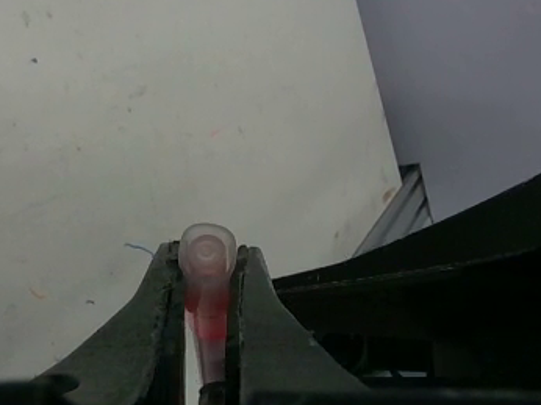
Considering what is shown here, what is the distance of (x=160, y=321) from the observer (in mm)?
97

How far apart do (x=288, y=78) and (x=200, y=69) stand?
0.13 m

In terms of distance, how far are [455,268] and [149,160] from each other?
0.23 m

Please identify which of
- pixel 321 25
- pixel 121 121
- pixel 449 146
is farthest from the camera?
pixel 449 146

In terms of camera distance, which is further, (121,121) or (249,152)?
(249,152)

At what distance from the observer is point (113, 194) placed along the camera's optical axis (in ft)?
1.07

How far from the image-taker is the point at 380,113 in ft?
2.31

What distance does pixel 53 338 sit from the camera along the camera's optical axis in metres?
0.28

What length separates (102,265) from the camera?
31.4 centimetres

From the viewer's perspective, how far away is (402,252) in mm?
166

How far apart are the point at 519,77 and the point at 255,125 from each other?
14.49 inches

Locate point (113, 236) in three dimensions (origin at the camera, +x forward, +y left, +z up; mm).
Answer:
(322, 83, -18)

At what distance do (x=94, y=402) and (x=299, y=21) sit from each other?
51.6cm

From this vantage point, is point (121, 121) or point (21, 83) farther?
point (121, 121)

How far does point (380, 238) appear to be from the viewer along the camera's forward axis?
644mm

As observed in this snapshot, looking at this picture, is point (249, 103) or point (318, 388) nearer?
point (318, 388)

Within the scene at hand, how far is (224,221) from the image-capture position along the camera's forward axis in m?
0.41

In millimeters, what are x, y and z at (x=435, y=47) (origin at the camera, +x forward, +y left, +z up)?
(698, -191, 179)

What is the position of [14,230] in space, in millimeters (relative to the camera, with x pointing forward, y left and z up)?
(270, 114, -12)

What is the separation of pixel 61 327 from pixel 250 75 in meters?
0.24

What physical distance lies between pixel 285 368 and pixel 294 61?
469mm

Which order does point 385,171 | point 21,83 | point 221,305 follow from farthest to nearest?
point 385,171
point 21,83
point 221,305

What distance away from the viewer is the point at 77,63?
12.18 inches
